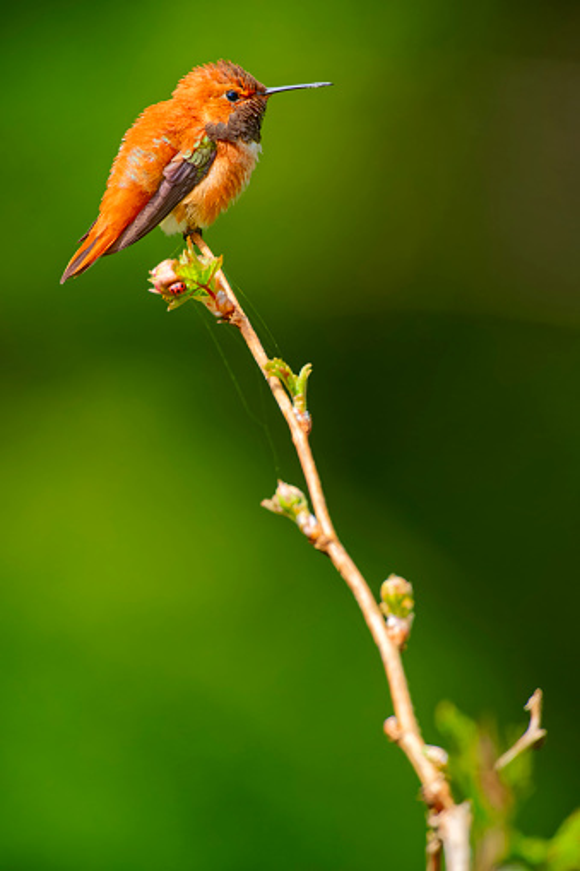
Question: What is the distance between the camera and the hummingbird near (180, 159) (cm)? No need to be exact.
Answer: 33 cm

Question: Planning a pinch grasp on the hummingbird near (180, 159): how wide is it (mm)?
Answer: 30 mm

